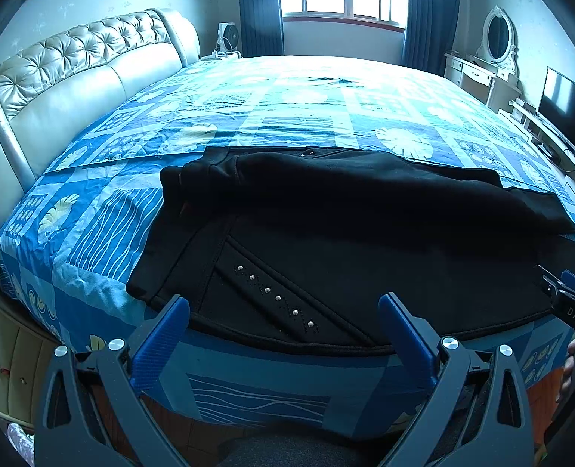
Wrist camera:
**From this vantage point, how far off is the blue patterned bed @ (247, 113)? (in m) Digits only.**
0.485

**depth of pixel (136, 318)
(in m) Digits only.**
0.186

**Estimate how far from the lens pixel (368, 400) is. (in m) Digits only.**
0.169

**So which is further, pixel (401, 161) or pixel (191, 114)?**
pixel (191, 114)

